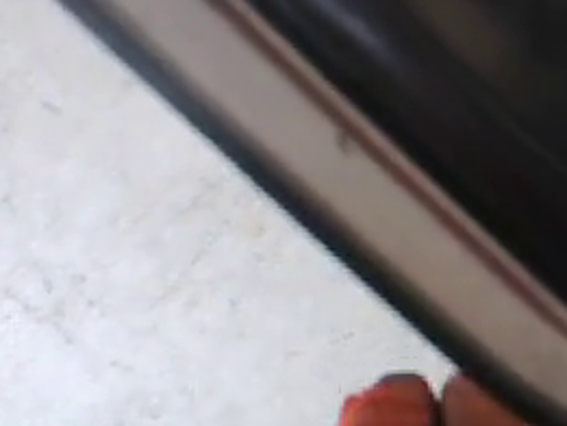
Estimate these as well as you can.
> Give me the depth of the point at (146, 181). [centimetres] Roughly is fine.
The camera is 17 centimetres from the point at (146, 181).
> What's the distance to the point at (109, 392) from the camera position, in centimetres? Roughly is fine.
Somewhere near 18 centimetres.
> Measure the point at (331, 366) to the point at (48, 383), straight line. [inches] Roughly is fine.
Around 2 inches.
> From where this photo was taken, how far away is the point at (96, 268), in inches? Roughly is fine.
The point at (96, 268) sits about 7 inches away.
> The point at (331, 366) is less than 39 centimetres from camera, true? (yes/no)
Yes.
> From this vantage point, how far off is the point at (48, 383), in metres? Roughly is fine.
That's 0.18 metres.
